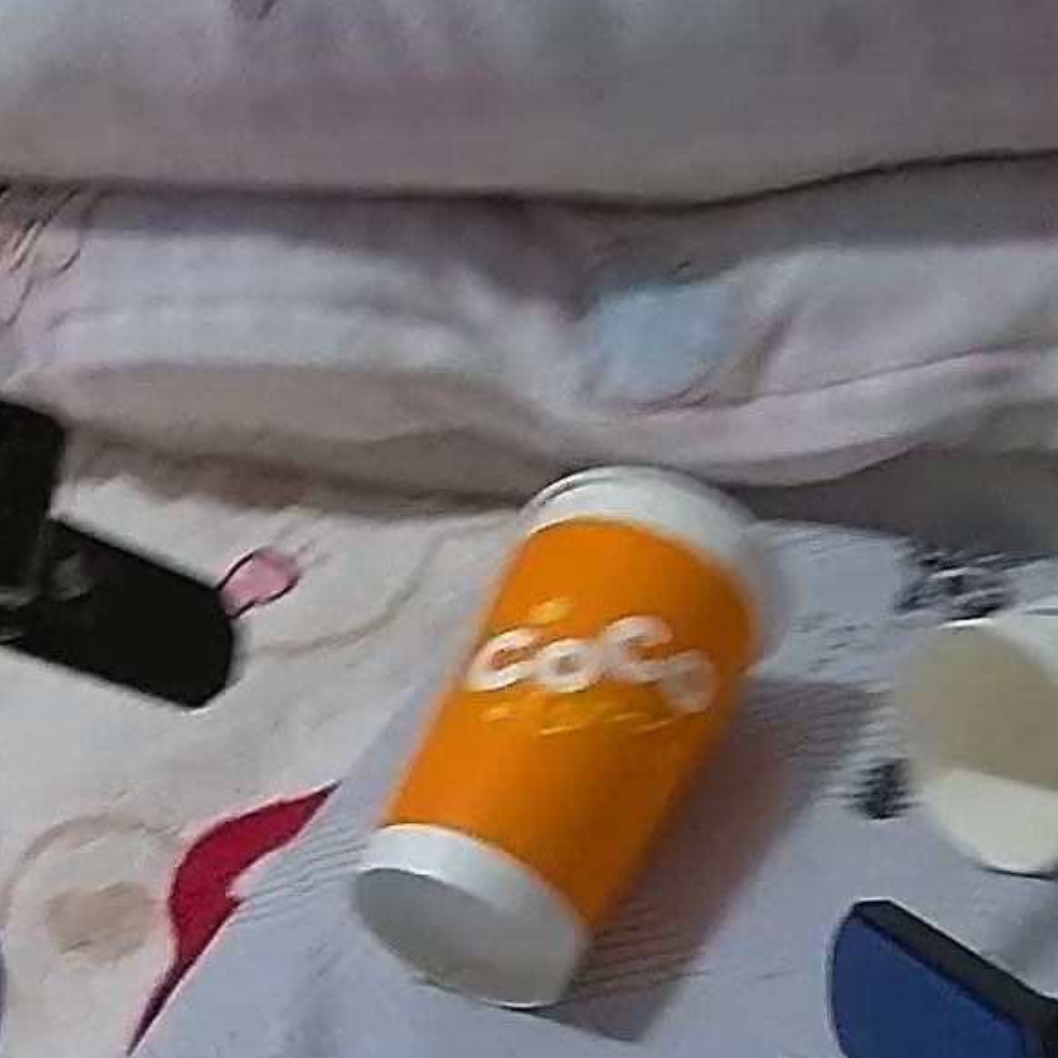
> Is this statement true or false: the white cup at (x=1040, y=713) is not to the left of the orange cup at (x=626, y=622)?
True.
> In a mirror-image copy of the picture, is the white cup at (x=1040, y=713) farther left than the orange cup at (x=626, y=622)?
Yes.
